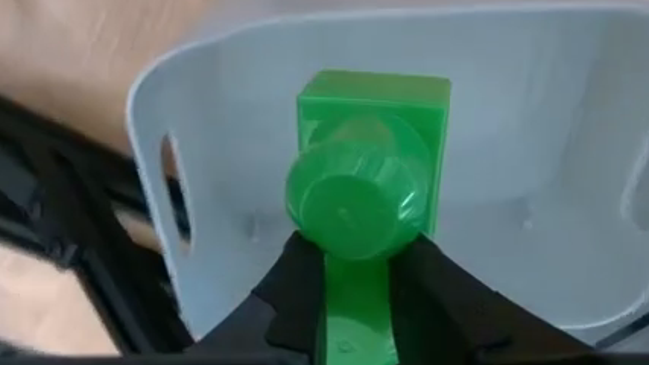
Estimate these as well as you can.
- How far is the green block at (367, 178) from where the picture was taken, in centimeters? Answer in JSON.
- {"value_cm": 8.6}
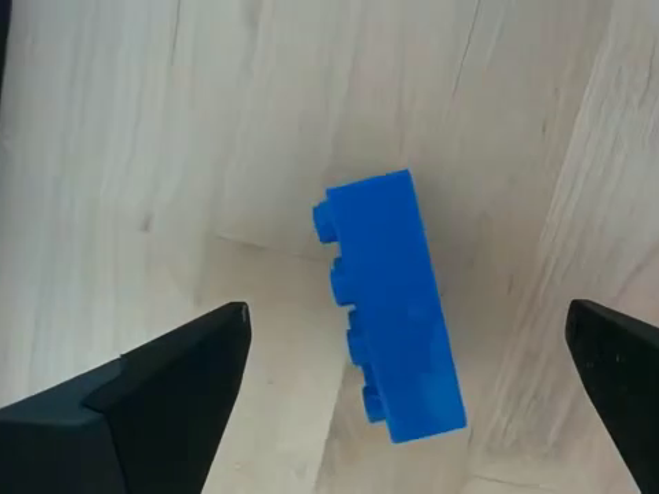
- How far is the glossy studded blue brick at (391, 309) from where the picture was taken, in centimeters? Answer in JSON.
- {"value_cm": 10.2}
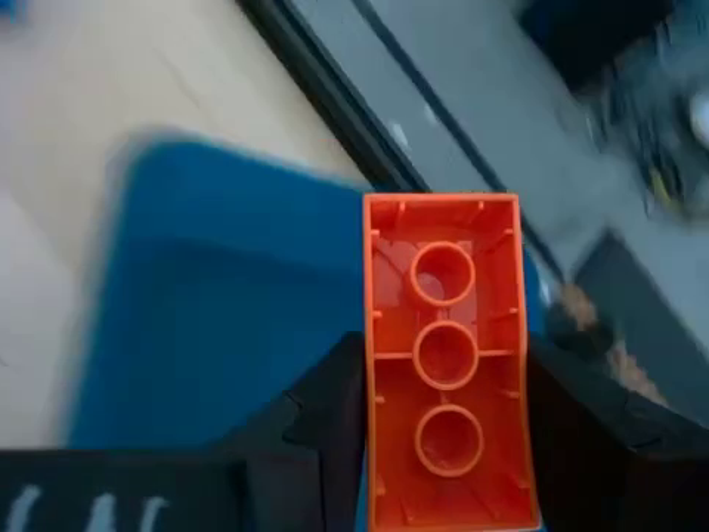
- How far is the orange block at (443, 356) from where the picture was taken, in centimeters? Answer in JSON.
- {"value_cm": 9.7}
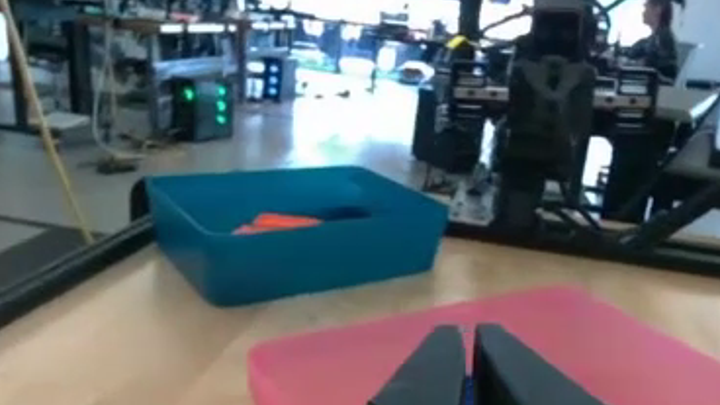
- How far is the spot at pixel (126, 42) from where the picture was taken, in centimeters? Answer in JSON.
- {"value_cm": 479.6}
